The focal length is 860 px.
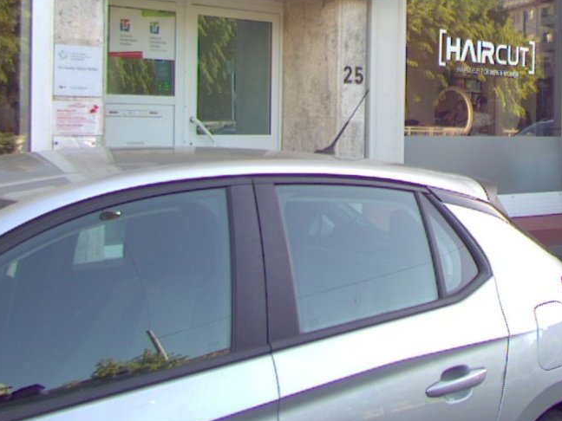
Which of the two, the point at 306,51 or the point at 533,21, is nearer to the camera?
the point at 306,51

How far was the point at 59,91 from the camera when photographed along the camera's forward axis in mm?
6276

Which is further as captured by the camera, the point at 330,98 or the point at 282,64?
the point at 282,64

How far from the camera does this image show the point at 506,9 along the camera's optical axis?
15583 millimetres

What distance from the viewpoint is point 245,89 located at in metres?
8.91

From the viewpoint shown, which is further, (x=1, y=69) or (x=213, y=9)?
(x=213, y=9)

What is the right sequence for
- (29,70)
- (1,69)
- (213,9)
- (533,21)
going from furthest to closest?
1. (533,21)
2. (213,9)
3. (1,69)
4. (29,70)

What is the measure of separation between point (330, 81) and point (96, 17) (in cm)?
206

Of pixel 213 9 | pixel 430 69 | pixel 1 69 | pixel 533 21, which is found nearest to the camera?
pixel 1 69

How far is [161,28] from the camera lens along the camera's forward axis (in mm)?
7584

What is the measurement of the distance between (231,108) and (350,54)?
187cm

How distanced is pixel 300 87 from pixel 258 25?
100 cm

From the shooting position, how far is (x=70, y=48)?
630 centimetres

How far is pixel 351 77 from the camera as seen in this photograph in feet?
25.1

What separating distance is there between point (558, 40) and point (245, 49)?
12.7 ft

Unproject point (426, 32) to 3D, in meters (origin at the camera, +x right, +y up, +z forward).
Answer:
(2.60, 3.07, 15.05)

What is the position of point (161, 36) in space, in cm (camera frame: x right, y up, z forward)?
(-103, 147, 759)

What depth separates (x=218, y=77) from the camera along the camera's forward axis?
9.51 meters

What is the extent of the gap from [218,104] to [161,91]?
74.7 inches

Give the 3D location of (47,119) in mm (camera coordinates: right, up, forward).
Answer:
(-1620, 623, 6255)

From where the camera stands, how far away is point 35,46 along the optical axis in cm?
618

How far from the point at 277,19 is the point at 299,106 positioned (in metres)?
0.86

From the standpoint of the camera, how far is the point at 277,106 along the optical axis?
8.32 metres
